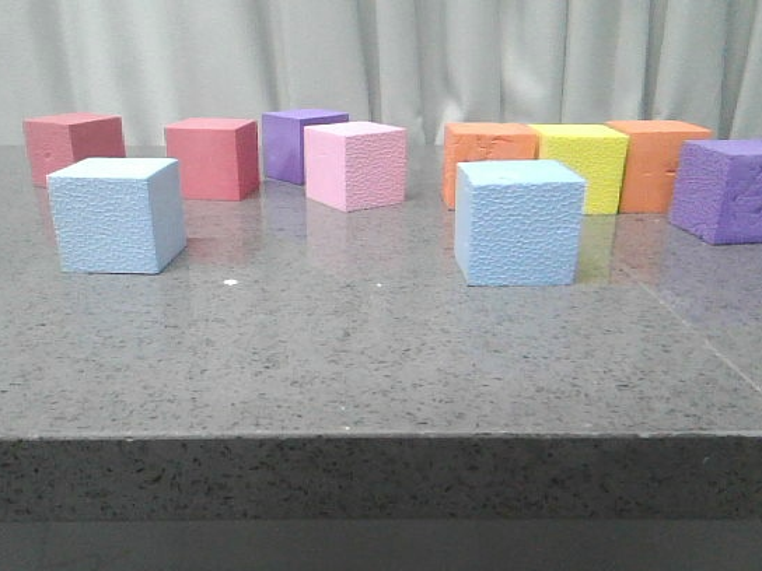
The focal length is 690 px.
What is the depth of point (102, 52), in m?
0.816
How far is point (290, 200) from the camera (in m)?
0.654
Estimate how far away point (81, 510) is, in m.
0.268
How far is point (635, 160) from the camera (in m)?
0.520
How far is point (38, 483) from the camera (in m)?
0.263
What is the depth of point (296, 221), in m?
0.660
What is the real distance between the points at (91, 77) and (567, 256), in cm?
67.6
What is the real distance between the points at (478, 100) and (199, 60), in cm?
33.0
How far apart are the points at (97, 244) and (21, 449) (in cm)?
18.1
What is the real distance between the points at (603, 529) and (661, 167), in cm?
33.4
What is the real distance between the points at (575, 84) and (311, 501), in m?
0.713
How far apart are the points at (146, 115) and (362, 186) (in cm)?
43.0
